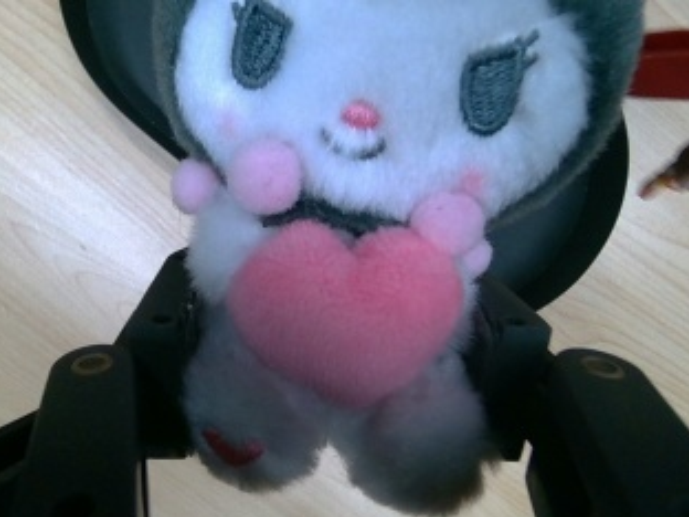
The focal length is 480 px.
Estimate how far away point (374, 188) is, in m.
0.07
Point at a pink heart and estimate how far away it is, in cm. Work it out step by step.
Location: (345, 312)
Edge pixels: (261, 245), (432, 359)
Size in pixels = sqrt((432 - 261)^2 + (359 - 245)^2) = 206 px
Physical size: about 3.1 cm
Distance = focal length * physical size / size in pixels = 480 * 3.1 / 206 = 7.2 cm
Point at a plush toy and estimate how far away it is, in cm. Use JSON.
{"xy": [387, 122], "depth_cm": 6.7}
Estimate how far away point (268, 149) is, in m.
0.07
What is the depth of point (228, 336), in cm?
7.8
